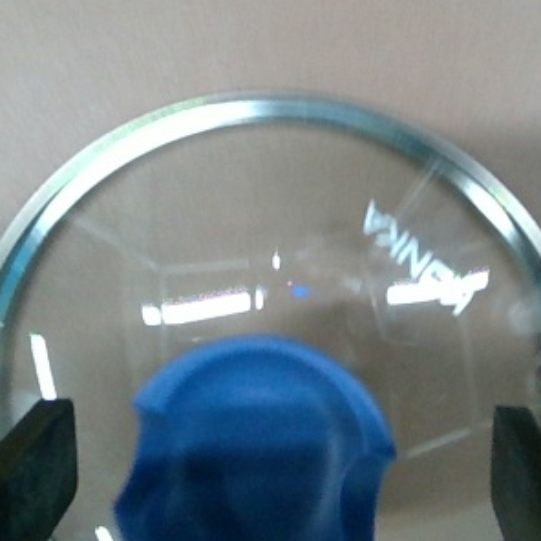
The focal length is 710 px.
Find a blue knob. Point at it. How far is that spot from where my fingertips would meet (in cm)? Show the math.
Where the fingertips would meet: pixel (284, 445), depth ≈ 16.4 cm
Blue knob: pixel (260, 472), depth ≈ 14.6 cm
Forward = object depth − fingertip depth = 14.6 − 16.4 = -1.8 cm
Right of the fingertips ≈ -0.4 cm
Down from the fingertips ≈ -0.1 cm
Straight-line distance = √(forward² + right² + down²) = √((-1.8)² + (-0.4)² + (-0.1)²) = 1.8 cm
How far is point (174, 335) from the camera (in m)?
0.20
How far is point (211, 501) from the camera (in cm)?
14.6
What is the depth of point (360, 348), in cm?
19.9
